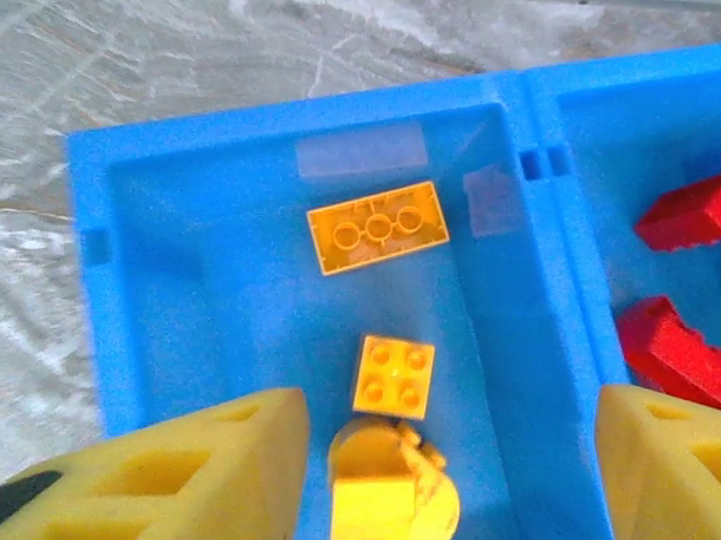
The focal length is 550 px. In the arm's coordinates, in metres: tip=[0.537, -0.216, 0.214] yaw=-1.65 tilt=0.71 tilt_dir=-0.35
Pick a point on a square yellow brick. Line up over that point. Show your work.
Square yellow brick: at (394, 378)
Spot straight below the gripper: (373, 371)
Offset right in the image ≈ 0.009 m
Offset up in the image ≈ -0.003 m
Image right, in the arm's axes = (cos(yaw), sin(yaw)) = (cos(-1.65), sin(-1.65)) = (-0.079, -0.997)
Image up, in the arm's axes = (-sin(yaw), cos(yaw)) = (0.997, -0.079)
Move = offset right · image right + offset up · image up = 0.009 · (-0.079, -0.997) + (-0.003) · (0.997, -0.079) = (-0.004, -0.009) m
Target = tip + move = (0.537, -0.216) + (-0.004, -0.009) = (0.533, -0.225) m
Length of the move = √((-0.004)² + (-0.009)²) = 0.010 m
Lined up already (within 0.02 m)? 0.010 < 0.02, so yes
